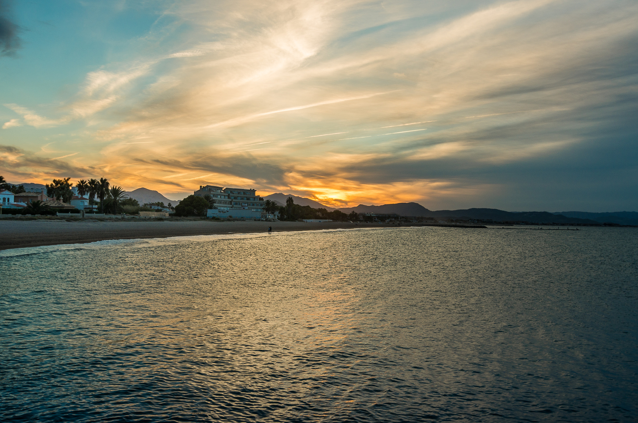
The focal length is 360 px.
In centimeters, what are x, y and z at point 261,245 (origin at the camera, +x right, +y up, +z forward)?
(-792, -472, 4916)

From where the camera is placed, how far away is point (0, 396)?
7242 millimetres

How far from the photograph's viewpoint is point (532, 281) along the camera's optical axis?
2645cm

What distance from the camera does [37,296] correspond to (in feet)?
52.4

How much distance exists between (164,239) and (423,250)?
3857 centimetres

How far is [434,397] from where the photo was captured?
317 inches

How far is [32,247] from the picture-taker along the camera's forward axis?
34969mm

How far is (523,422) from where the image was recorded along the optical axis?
7156mm

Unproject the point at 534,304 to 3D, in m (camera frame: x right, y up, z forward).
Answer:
(11.11, -4.81, 18.50)

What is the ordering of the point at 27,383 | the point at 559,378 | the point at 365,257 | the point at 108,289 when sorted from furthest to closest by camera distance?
the point at 365,257 > the point at 108,289 > the point at 559,378 > the point at 27,383

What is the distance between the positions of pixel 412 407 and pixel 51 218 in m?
90.3

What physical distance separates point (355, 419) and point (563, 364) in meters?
7.42

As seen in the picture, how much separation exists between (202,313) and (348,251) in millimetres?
33508

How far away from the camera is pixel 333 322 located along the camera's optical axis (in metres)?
13.9

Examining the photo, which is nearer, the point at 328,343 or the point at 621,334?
the point at 328,343

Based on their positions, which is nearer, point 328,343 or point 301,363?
point 301,363

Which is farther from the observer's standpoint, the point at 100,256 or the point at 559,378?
the point at 100,256

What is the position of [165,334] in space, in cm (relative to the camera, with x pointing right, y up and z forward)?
(-494, -397, 1157)

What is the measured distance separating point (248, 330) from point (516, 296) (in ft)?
52.8

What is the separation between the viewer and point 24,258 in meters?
27.6

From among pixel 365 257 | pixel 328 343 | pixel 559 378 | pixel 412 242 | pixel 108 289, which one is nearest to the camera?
pixel 559 378

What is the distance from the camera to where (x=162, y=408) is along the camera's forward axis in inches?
274

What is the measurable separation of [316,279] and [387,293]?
5752 millimetres
